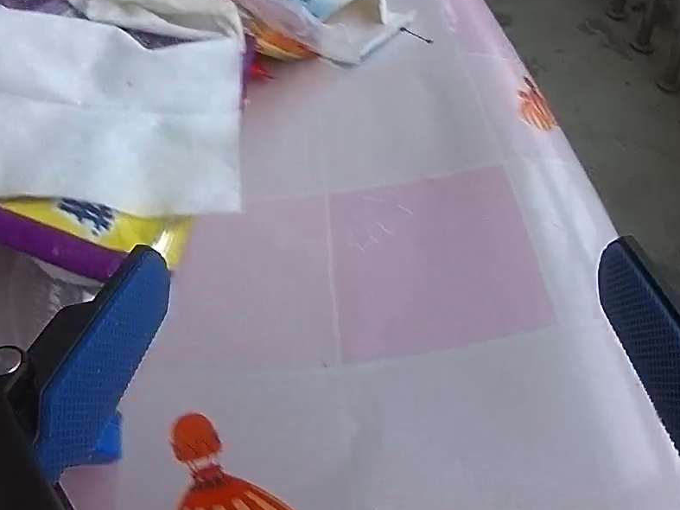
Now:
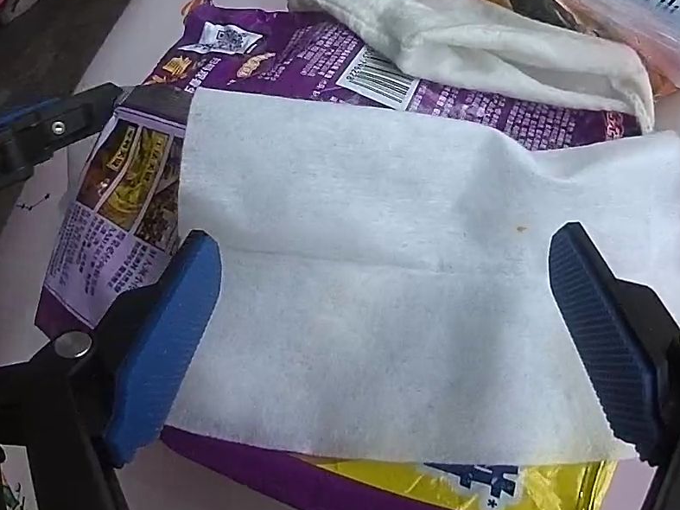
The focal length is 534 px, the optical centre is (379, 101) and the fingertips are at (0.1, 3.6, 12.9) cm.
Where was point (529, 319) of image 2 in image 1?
[129, 134]
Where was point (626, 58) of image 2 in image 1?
[223, 3]
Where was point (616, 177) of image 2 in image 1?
[188, 54]
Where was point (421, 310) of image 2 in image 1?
[68, 126]
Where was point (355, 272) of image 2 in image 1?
[35, 104]
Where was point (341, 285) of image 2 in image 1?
[27, 111]
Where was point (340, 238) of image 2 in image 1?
[28, 80]
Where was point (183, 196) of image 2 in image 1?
out of view
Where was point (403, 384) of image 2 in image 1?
[51, 160]
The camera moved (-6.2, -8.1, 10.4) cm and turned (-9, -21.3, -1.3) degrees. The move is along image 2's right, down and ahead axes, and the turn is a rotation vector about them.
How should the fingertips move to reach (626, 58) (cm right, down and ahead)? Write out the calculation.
Same point in image 1: (223, 3)
Lens distortion: too large to triangulate
Depth ≈ 16.7 cm
Right of the camera ≈ 8.4 cm
Down from the camera ≈ -1.5 cm
From the fingertips = (right, down, depth) - fingertips = (8.4, -1.5, 16.7) - (0.1, 3.6, 12.9) = (8.3, -5.1, 3.8) cm
Between the fingers? no
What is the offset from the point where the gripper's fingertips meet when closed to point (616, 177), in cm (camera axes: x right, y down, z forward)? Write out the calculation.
Same point in image 1: (188, 54)
Lens distortion: too large to triangulate
Depth ≈ 13.6 cm
Right of the camera ≈ 6.5 cm
Down from the camera ≈ 2.1 cm
From the fingertips = (right, down, depth) - fingertips = (6.5, 2.1, 13.6) - (0.1, 3.6, 12.9) = (6.4, -1.5, 0.7) cm
Between the fingers? no
